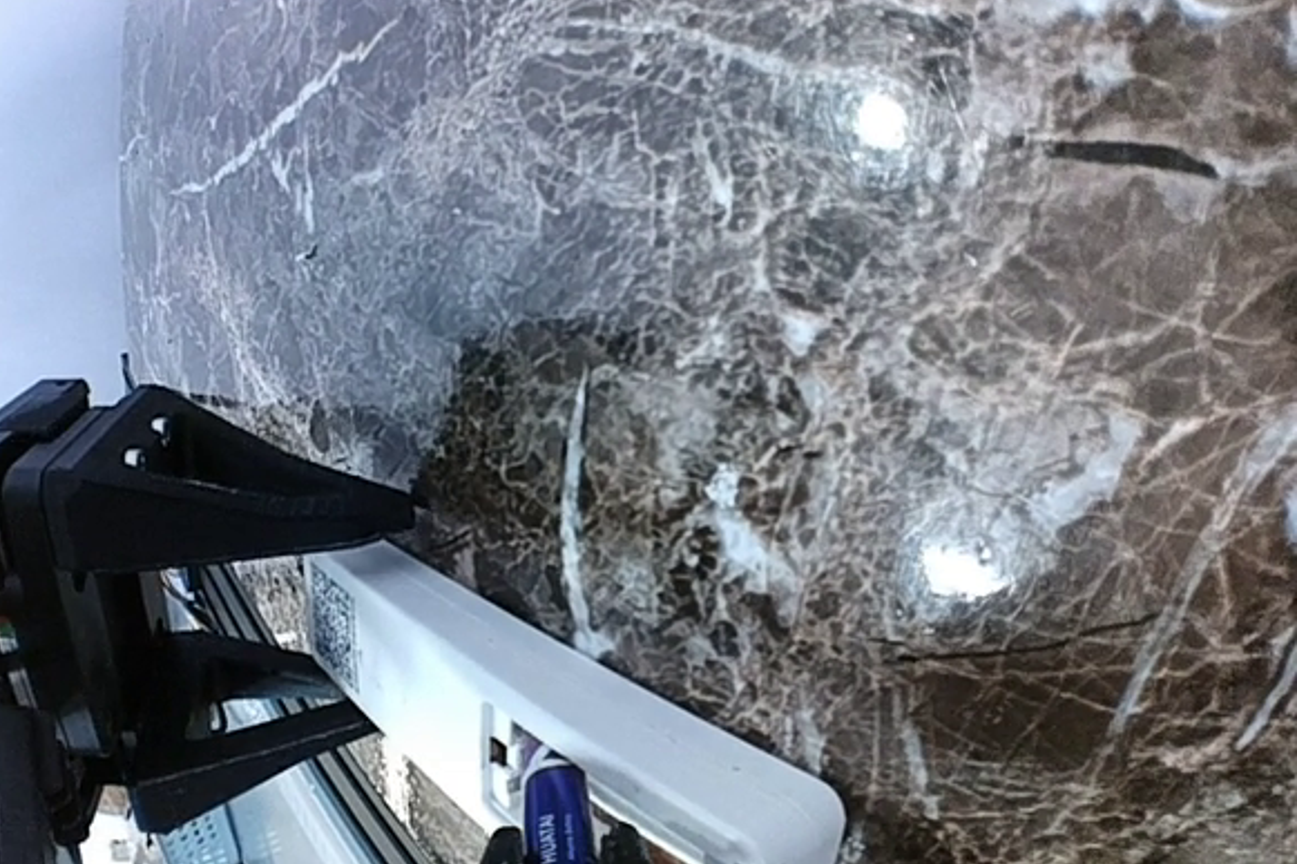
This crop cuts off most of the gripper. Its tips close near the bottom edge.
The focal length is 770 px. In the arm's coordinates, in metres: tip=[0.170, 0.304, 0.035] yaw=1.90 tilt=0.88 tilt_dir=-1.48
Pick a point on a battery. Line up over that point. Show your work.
Battery: pixel (561, 851)
Going straight down, the gripper lands at: (564, 856)
Gap right in the image ≈ 0.001 m
Gap up in the image ≈ 0.004 m
Image right, in the arm's axes = (cos(yaw), sin(yaw)) = (cos(1.90), sin(1.90)) = (-0.323, 0.946)
Image up, in the arm's axes = (-sin(yaw), cos(yaw)) = (-0.946, -0.323)
Move = gap right × image right + gap up × image up = 0.001 × (-0.323, 0.946) + 0.004 × (-0.946, -0.323) = (-0.004, 0.000) m
Target = tip + move = (0.170, 0.304) + (-0.004, 0.000) = (0.166, 0.304) m
Distance to move = √((-0.004)² + 0.000²) = 0.004 m
Already lined up (within 0.02 m)? 0.004 < 0.02, so yes
